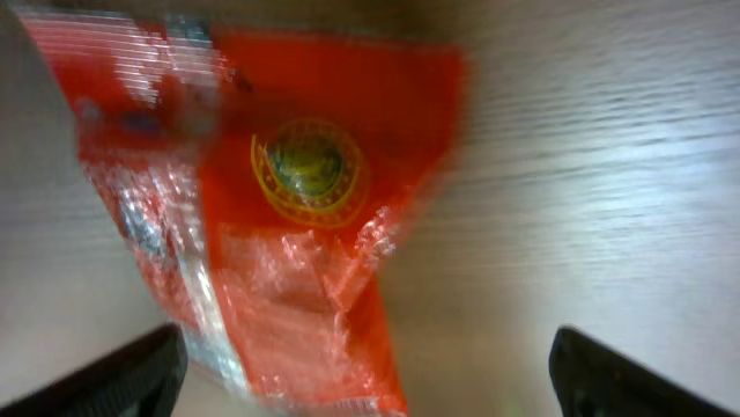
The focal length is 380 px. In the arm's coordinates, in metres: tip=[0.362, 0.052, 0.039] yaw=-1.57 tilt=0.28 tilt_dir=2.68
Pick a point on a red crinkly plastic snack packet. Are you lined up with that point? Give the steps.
Red crinkly plastic snack packet: pixel (266, 139)
Where the gripper would land: (384, 217)
Gap right in the picture ≈ -0.030 m
Gap up in the picture ≈ 0.040 m
Picture right, in the arm's axes = (cos(yaw), sin(yaw)) = (cos(-1.57), sin(-1.57)) = (0.001, -1.000)
Picture up, in the arm's axes = (-sin(yaw), cos(yaw)) = (1.000, 0.001)
Move = gap right · picture right + gap up · picture up = -0.030 · (0.001, -1.000) + 0.040 · (1.000, 0.001) = (0.040, 0.030) m
Target = tip + move = (0.362, 0.052) + (0.040, 0.030) = (0.402, 0.082) m
Distance to move = √(0.040² + 0.030²) = 0.050 m
Lined up (within 0.02 m)? 0.050 ≥ 0.02, so no
